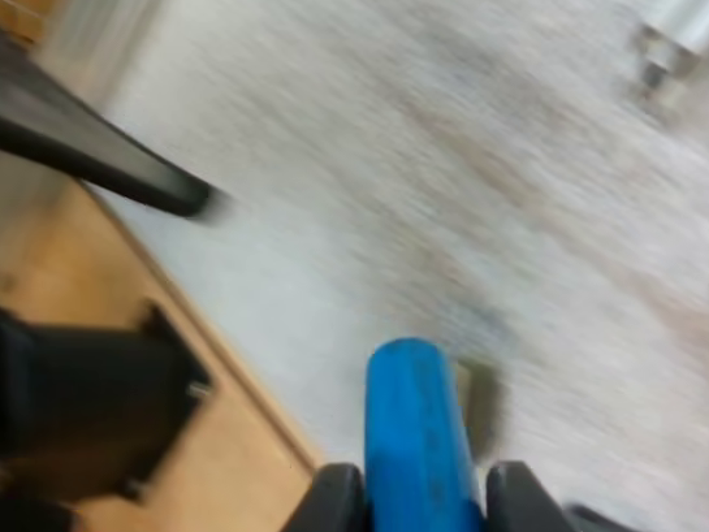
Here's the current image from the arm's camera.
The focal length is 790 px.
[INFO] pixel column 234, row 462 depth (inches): 16.1
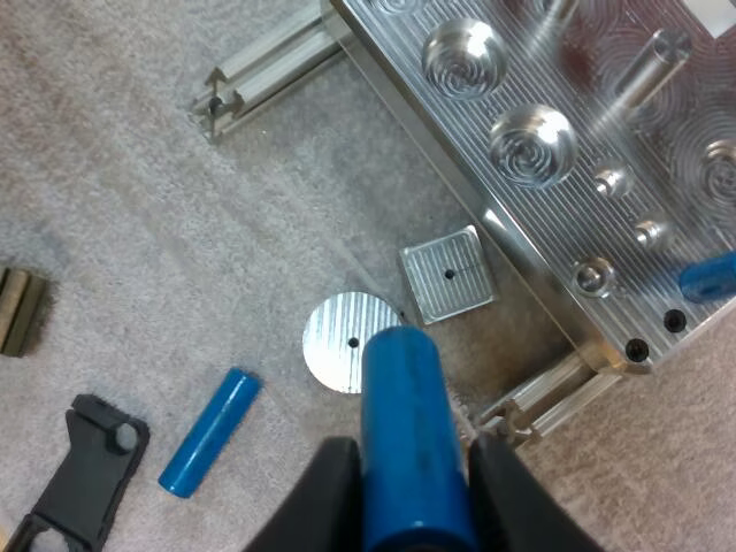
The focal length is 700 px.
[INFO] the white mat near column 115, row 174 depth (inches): 14.7
